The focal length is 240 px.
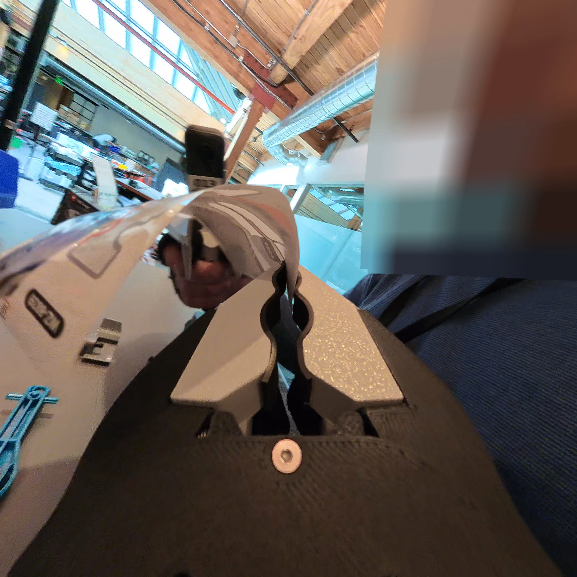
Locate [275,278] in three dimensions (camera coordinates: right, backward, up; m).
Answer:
(-0.006, -0.115, 0.005)

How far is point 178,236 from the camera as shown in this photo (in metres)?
0.181

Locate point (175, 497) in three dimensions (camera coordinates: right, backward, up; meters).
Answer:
(-0.020, -0.044, -0.038)

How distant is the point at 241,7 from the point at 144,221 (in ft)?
14.486

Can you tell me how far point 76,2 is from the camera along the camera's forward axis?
438.3 cm

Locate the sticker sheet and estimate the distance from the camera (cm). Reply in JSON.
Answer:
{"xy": [246, 231], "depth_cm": 11.7}

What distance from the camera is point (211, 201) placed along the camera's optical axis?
10.9 centimetres

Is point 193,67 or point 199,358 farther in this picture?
point 193,67

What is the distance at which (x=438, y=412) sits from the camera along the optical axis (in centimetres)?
6.1

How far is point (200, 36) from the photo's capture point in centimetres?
308.2

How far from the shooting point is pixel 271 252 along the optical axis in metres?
0.121

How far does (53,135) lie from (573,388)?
6.645 metres

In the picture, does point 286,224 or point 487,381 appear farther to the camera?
point 487,381

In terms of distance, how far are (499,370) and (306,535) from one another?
19.8 cm

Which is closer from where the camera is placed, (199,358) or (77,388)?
(199,358)

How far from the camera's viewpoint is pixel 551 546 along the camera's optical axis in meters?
0.125

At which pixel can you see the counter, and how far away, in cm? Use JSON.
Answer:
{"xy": [62, 390], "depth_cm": 20.4}

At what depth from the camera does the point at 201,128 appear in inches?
9.96
